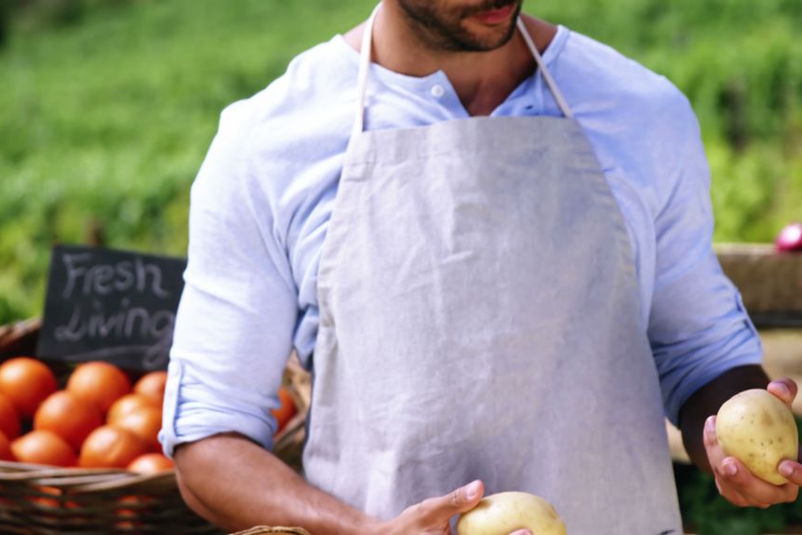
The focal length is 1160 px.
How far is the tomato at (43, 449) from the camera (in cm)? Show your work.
Opposite edges: (10, 445), (75, 452)
True span ≈ 13.5 cm
Span in the image = sqrt((75 - 10)^2 + (452 - 445)^2) = 65 px
Distance from the camera = focal length * true span / span in the image = 1160 * 13.5 / 65 = 240.9 cm
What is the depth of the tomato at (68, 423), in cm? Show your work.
Opposite edges: (40, 403), (94, 429)
True span ≈ 12.9 cm
Span in the image = sqrt((94 - 40)^2 + (429 - 403)^2) = 60 px
Distance from the camera = focal length * true span / span in the image = 1160 * 12.9 / 60 = 249.4 cm
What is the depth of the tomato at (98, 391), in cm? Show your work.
Opposite edges: (77, 365), (124, 396)
True span ≈ 12.6 cm
Span in the image = sqrt((124 - 77)^2 + (396 - 365)^2) = 56 px
Distance from the camera = focal length * true span / span in the image = 1160 * 12.6 / 56 = 261.0 cm
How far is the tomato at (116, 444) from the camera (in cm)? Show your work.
Opposite edges: (80, 449), (145, 449)
True span ≈ 13.1 cm
Span in the image = 145 - 80 = 65 px
Distance from the camera = focal length * true span / span in the image = 1160 * 13.1 / 65 = 233.8 cm
